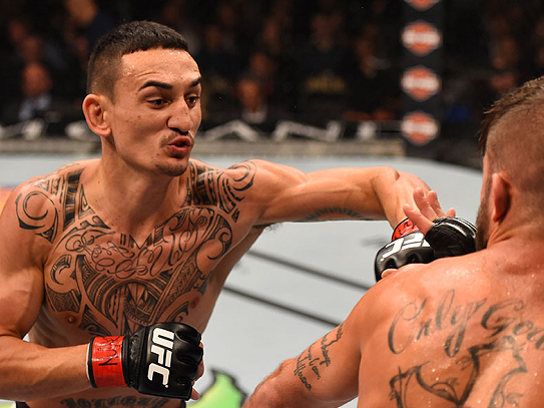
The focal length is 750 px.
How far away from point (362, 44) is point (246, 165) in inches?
270

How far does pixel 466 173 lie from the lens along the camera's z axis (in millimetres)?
7795

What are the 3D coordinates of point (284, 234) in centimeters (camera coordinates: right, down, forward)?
(9, 23, 570)

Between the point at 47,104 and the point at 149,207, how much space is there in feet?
22.5

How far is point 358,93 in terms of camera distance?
8.92 metres

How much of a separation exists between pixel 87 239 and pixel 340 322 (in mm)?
2054

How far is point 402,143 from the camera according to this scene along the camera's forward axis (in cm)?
855

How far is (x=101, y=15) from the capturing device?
9002 millimetres

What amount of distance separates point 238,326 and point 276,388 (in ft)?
7.42

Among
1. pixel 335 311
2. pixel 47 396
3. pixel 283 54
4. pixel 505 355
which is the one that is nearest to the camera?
pixel 505 355

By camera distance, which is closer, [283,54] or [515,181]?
[515,181]

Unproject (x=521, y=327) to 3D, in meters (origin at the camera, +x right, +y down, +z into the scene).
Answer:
(0.43, 0.21, 1.31)

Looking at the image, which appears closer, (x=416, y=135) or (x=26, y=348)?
(x=26, y=348)

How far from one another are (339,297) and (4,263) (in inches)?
102

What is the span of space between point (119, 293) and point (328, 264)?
288cm

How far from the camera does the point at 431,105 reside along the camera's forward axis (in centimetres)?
830

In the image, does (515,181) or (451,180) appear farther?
(451,180)

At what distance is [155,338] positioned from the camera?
1.92 m

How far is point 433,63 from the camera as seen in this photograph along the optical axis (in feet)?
26.8

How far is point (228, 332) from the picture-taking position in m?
3.90

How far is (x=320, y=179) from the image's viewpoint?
246cm

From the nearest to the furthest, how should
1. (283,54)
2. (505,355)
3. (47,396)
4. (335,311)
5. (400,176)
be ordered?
(505,355) → (47,396) → (400,176) → (335,311) → (283,54)

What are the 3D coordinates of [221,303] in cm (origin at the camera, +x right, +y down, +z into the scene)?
(-28, 56, 427)
